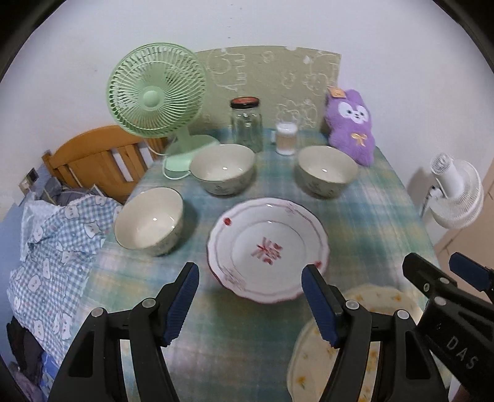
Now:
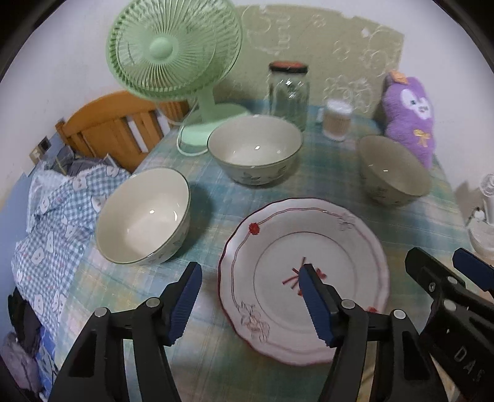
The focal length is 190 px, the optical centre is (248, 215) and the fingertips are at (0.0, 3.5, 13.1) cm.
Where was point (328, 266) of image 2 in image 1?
[283, 241]
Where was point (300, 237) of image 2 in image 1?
[261, 225]
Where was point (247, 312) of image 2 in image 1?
[228, 273]
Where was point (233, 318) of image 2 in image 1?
[220, 277]
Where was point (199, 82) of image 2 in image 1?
[180, 121]
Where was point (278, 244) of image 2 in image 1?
[246, 231]
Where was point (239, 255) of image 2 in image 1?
[219, 239]
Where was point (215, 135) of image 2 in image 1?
[193, 161]
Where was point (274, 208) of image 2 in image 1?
[239, 207]
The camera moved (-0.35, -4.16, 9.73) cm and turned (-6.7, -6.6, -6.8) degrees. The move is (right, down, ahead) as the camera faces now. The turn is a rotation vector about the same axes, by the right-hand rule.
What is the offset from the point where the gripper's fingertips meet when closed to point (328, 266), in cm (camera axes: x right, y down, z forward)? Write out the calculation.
Match in image 1: (283, 241)
Lens distortion: too large to triangulate
Estimated depth ≈ 19.2 cm
Right of the camera ≈ 8.8 cm
Down from the camera ≈ 5.6 cm
Offset = (right, down, depth) - fingertips = (8.8, 5.6, 19.2) - (0.0, 3.5, 13.1) = (8.8, 2.1, 6.1) cm
Is that point where the fingertips would close? no
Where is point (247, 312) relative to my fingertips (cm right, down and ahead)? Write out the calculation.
Match in image 1: (228, 273)
Lens distortion: too large to triangulate
Estimated depth ≈ 15.7 cm
Right of the camera ≈ -0.1 cm
Down from the camera ≈ 8.8 cm
Offset = (right, down, depth) - fingertips = (-0.1, 8.8, 15.7) - (0.0, 3.5, 13.1) = (-0.1, 5.3, 2.6) cm
Is that point where the fingertips would close? no
